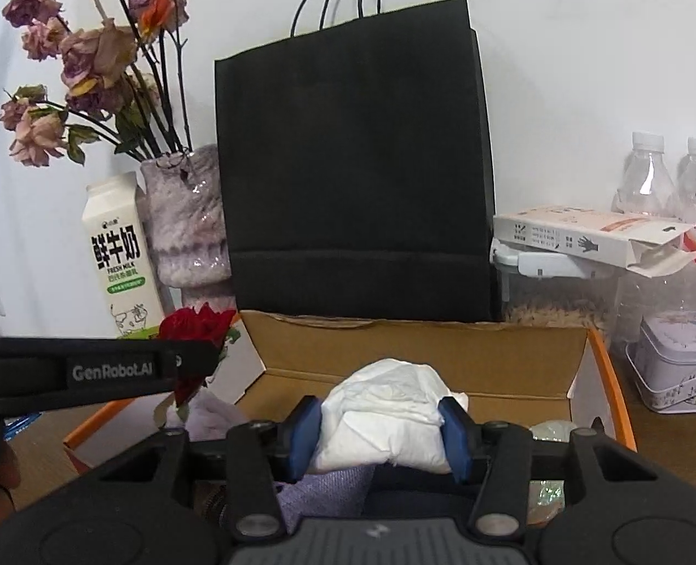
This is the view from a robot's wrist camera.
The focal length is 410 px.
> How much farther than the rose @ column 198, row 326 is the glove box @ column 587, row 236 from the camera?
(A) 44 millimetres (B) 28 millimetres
A
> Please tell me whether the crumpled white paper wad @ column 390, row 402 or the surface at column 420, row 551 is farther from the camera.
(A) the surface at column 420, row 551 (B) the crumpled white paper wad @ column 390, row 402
B
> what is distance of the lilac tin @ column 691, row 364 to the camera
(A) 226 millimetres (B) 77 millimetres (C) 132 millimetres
A
